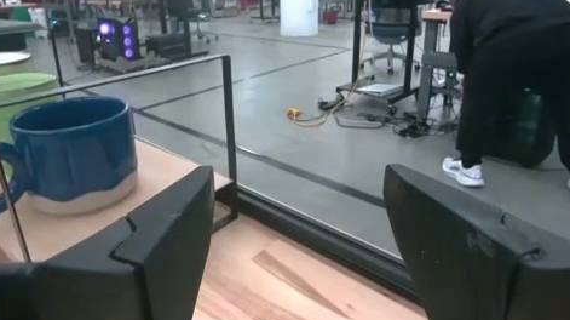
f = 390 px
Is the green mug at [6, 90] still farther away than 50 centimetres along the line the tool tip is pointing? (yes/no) no
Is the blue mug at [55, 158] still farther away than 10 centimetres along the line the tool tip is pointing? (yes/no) yes
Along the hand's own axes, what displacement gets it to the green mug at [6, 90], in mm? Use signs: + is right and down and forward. -273, 65, 285
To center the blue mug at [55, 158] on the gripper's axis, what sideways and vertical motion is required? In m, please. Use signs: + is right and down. -0.189, 0.101
